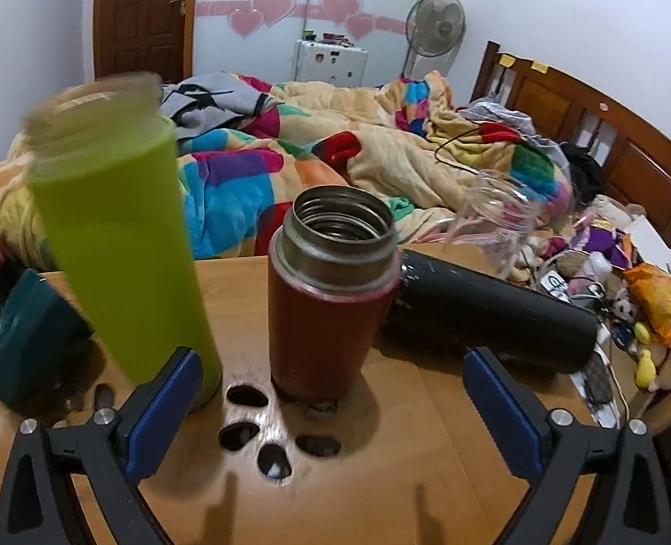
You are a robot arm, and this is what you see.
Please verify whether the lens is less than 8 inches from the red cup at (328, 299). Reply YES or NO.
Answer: YES.
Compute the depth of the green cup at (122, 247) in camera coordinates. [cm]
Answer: About 8.9 centimeters.
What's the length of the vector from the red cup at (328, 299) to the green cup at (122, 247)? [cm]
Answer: About 8.0 centimeters.
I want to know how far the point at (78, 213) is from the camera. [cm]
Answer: About 7.3 centimeters.
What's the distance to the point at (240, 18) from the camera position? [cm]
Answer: About 141.6 centimeters.
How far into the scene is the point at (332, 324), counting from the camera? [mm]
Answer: About 136 millimeters.
